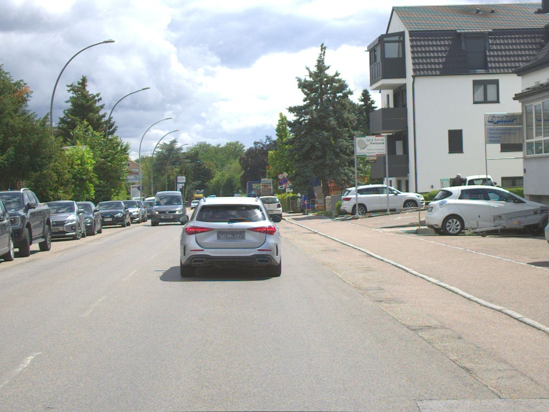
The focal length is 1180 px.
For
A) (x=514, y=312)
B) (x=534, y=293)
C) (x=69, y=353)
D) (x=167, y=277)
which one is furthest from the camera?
(x=167, y=277)

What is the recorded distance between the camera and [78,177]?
63208 millimetres

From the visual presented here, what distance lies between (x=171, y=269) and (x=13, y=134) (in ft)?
82.2

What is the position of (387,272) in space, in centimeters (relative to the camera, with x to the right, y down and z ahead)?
(214, 124, 2230)

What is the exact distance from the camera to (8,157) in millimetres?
43069

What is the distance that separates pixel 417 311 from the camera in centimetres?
1482

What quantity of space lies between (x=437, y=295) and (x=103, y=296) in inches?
194

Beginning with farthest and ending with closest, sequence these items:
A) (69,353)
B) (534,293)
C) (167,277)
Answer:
(167,277), (534,293), (69,353)

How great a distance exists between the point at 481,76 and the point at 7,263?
45180 mm

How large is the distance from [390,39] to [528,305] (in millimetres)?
55935

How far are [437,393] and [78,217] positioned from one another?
3487 centimetres

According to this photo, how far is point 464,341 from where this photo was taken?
39.0ft

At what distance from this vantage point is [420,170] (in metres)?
70.0

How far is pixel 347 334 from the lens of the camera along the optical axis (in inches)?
489

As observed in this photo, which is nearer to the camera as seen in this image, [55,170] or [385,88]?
[55,170]

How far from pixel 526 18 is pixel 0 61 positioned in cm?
3475

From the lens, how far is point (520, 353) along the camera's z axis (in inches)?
433

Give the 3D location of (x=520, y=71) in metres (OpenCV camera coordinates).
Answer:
(14.08, -7.63, 67.57)

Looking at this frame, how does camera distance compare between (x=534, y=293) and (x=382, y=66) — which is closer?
(x=534, y=293)

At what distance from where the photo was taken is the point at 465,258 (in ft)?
80.2

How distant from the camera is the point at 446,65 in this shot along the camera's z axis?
2656 inches

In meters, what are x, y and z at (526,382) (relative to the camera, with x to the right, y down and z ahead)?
(2.00, 1.40, 9.36)

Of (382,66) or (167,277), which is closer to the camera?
(167,277)
